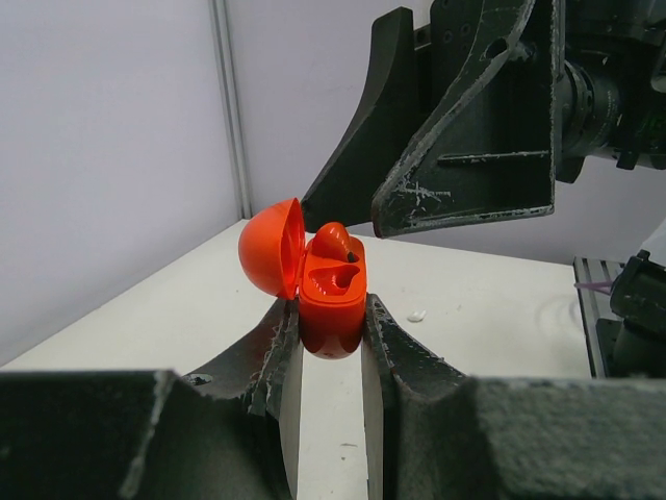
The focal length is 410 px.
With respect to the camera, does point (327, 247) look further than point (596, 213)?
No

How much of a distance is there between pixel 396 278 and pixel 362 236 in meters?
0.18

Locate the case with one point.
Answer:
(333, 300)

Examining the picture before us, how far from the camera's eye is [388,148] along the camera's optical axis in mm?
192

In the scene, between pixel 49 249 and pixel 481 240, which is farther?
pixel 481 240

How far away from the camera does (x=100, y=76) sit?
620 millimetres

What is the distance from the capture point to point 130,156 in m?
0.69

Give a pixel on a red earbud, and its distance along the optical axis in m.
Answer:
(335,239), 0.138 m

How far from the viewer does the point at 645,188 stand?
26.13 inches

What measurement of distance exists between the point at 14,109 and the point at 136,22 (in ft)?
0.84

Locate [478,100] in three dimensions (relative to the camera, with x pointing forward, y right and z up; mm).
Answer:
(151, 54, 57)

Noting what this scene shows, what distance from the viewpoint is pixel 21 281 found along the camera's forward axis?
0.56 metres

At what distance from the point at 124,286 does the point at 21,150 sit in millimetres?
272

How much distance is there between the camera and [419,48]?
201 millimetres

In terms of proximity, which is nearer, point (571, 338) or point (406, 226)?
point (406, 226)

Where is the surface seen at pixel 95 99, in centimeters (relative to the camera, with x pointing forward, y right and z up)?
(61.7, -36.4, 23.6)

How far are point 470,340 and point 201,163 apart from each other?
0.63 m

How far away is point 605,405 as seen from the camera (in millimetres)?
32

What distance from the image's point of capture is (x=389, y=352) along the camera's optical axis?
91mm
